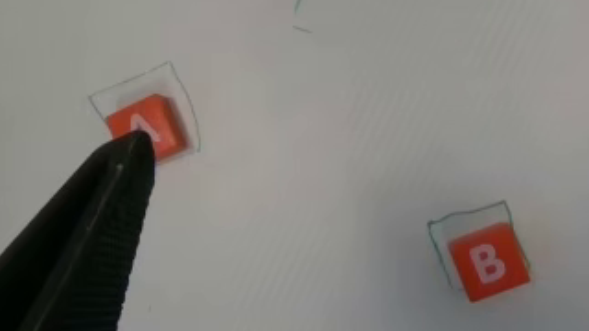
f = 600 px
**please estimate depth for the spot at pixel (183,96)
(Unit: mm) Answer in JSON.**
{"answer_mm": 315}

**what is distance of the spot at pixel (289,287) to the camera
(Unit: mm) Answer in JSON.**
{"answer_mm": 302}

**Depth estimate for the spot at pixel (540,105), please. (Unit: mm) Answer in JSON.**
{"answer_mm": 284}

